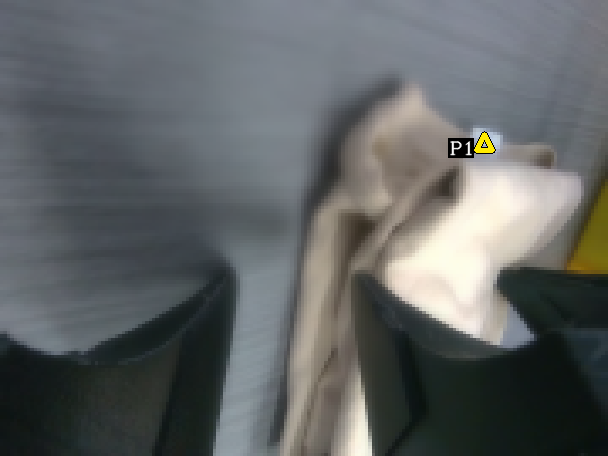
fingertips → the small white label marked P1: 12.8 cm
